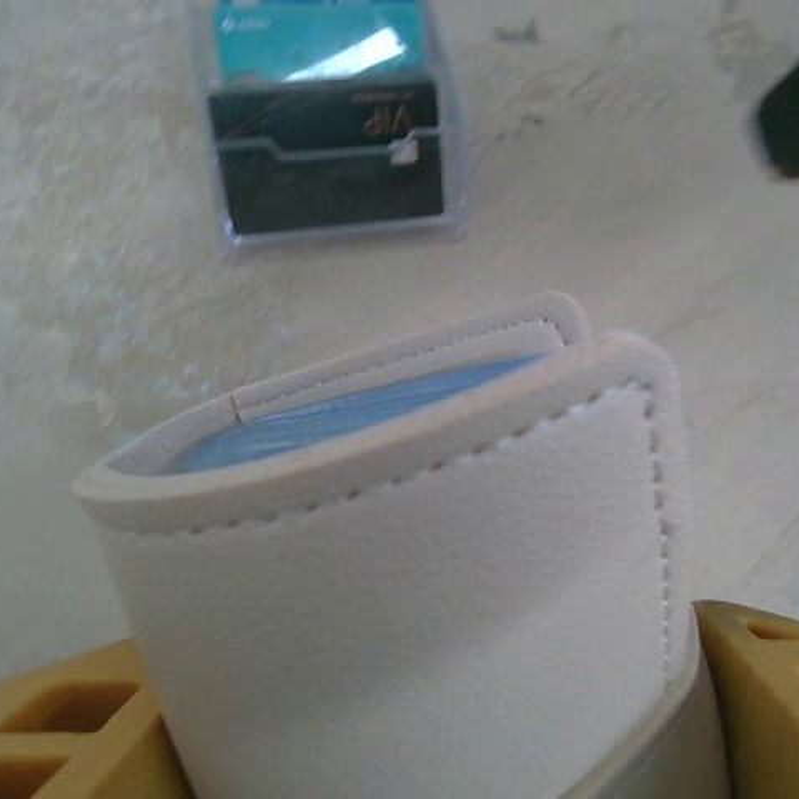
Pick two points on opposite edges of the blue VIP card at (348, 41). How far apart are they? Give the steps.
Real span ~ 8.6 cm
Edges: (217, 41), (425, 41)
Span in pixels = 425 - 217 = 208 px
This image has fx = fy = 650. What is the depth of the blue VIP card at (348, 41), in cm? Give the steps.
Depth = focal length * real span / span in pixels = 650 * 8.6 / 208 = 26.9 cm
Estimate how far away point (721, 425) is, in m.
0.268
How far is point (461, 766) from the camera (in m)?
0.052
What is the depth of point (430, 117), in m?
0.272
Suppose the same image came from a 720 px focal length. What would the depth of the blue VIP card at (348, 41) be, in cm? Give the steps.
Depth = focal length * real span / span in pixels = 720 * 8.6 / 208 = 29.8 cm
